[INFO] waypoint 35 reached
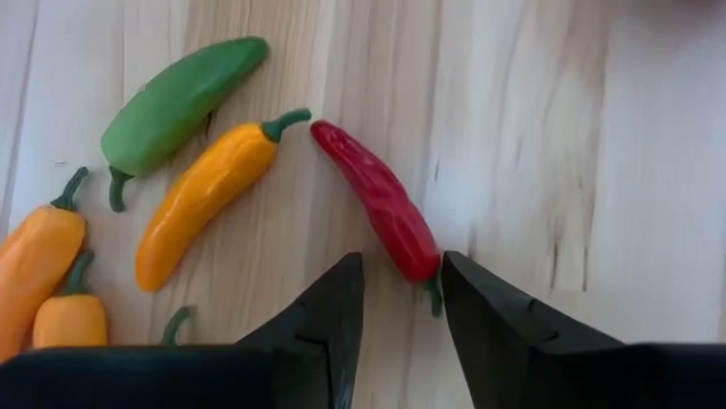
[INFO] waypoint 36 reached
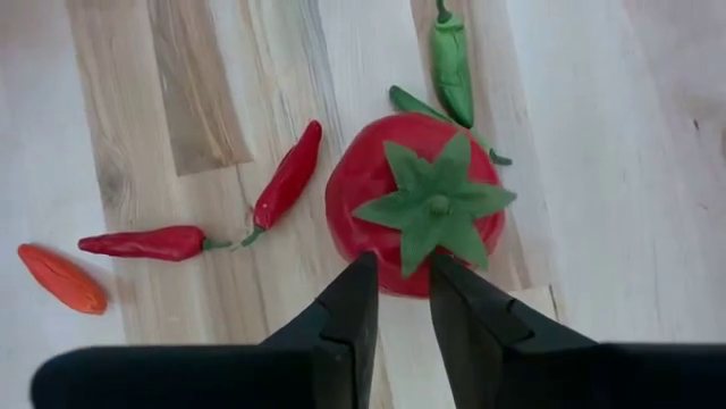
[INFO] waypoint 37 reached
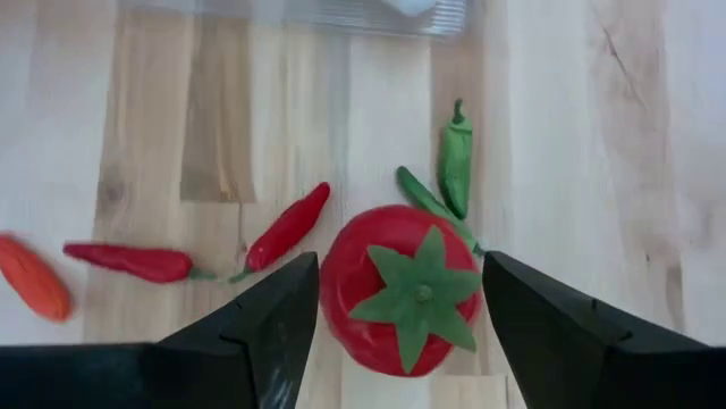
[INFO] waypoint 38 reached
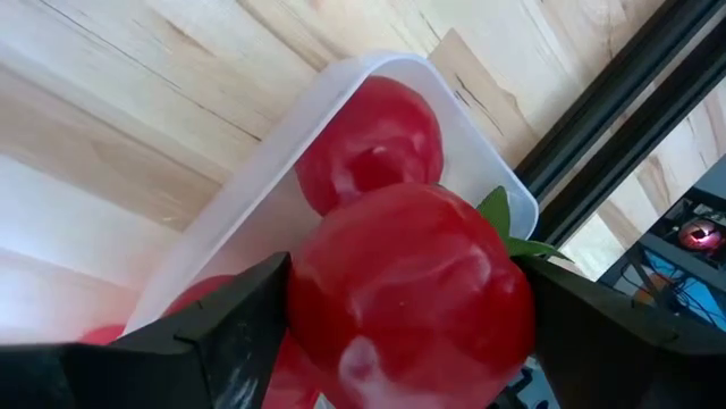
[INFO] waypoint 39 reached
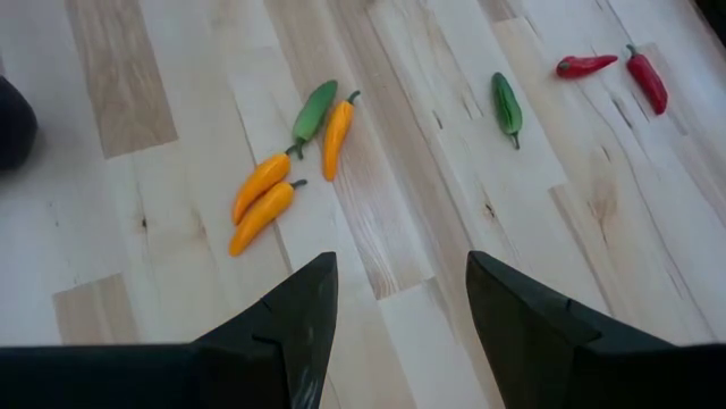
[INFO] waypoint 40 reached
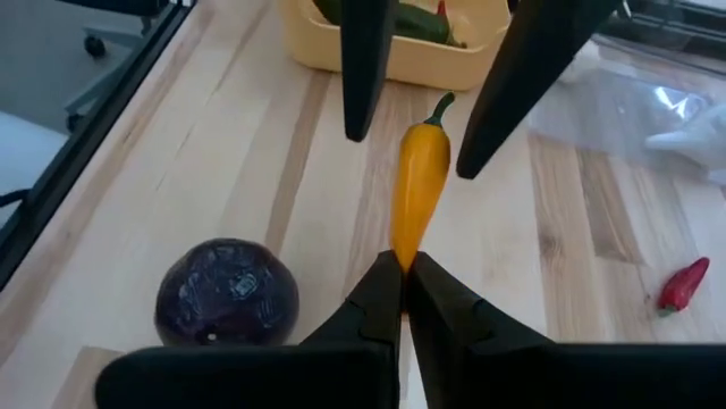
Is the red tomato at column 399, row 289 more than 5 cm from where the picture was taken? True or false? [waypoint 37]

true

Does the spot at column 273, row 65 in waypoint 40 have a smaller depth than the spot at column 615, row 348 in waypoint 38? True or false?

false

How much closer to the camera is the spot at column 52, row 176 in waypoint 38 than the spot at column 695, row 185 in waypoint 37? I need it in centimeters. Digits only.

3.3

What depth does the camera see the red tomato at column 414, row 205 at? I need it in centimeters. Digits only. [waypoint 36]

11.4

